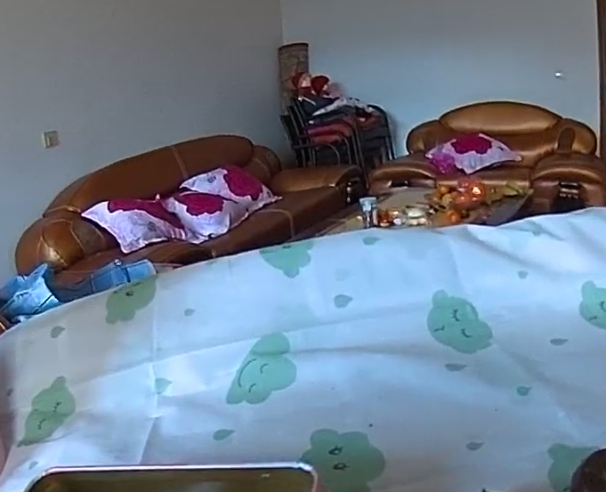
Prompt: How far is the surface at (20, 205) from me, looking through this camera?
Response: around 255.0 centimetres

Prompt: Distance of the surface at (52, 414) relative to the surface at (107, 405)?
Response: around 5.1 centimetres

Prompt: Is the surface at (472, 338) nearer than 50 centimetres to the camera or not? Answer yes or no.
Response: yes

